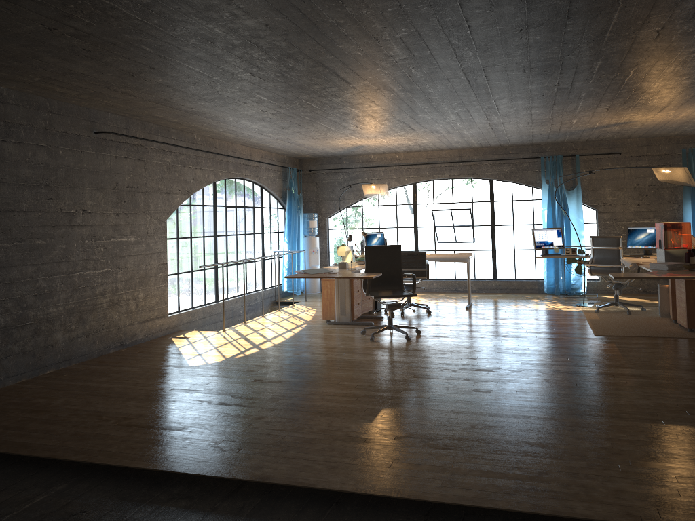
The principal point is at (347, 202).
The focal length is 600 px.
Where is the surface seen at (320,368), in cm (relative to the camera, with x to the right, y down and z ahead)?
(-24, 148, 531)

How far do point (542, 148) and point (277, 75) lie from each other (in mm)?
6465

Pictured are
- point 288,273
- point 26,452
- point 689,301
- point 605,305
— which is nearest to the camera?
point 26,452

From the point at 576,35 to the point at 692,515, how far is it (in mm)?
2892

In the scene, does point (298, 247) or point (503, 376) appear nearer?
point (503, 376)

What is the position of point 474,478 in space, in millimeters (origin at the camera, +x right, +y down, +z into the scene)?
(633, 1376, 2981)

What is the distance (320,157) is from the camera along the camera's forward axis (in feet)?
37.0

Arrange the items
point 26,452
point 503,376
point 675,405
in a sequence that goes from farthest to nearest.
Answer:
point 503,376, point 675,405, point 26,452

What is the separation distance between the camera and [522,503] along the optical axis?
2712 millimetres

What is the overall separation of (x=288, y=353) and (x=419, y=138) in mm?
4191

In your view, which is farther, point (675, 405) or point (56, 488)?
point (675, 405)

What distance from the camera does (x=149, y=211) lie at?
6.94 m

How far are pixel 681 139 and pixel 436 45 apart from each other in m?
7.05

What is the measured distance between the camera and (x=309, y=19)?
11.8 ft

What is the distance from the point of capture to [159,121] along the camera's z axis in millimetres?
6951

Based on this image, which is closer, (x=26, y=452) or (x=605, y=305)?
(x=26, y=452)

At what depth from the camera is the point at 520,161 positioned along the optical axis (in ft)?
33.5

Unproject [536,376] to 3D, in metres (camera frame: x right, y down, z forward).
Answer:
(1.53, 1.41, 4.84)

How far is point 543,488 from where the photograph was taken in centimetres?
285

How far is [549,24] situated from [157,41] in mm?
2541

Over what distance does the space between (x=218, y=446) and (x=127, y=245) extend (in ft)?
11.7

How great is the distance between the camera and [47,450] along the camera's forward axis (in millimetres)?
3524

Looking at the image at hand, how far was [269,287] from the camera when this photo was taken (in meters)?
10.1
